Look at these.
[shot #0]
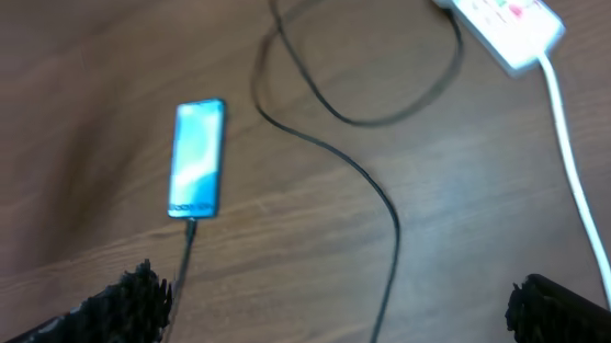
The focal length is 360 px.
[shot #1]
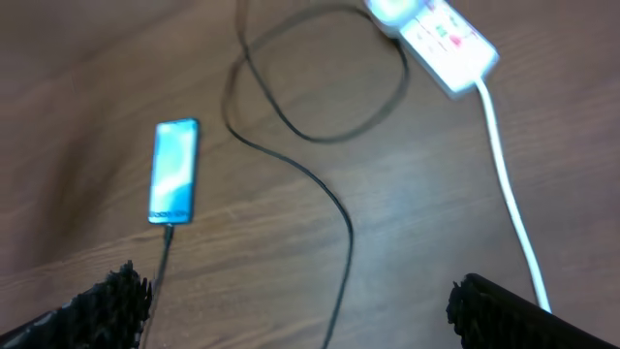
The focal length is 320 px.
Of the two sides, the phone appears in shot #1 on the left.
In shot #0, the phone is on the left.
